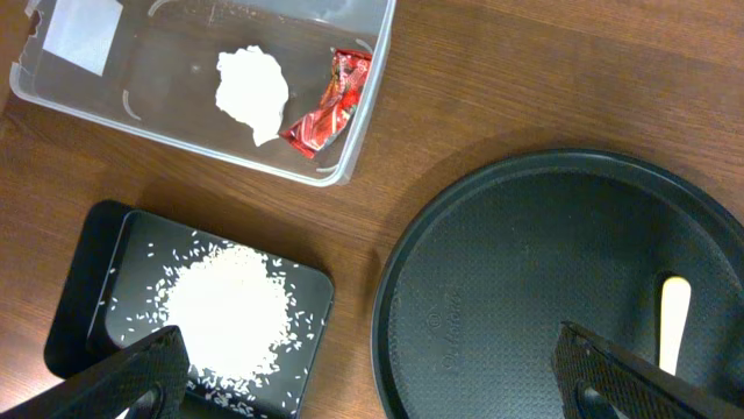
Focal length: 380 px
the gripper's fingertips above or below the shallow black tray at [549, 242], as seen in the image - Below
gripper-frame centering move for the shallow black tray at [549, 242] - 17 cm to the right, 12 cm down
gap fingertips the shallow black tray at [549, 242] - 32 cm
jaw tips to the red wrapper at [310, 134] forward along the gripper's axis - 30 cm
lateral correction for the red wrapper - Left
